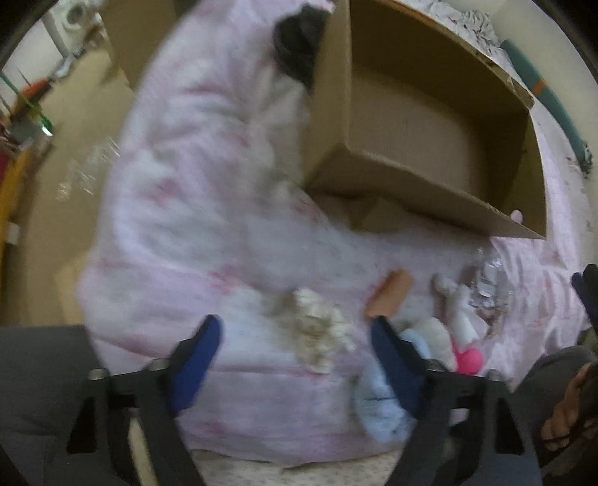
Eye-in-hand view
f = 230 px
the pink quilt at (193, 209) farther than the point at (138, 313) by (cm): 3.3
farther from camera (the point at (197, 348) vs the point at (226, 157)): point at (226, 157)
the point at (196, 265) depth (cm): 16.2
the point at (368, 285) distance from lens (cm): 18.3
range to the point at (130, 238) (cm): 15.3
the point at (384, 76) range from camera (cm): 21.6
the point at (196, 265) / the pink quilt at (193, 209) distance (cm): 4.3
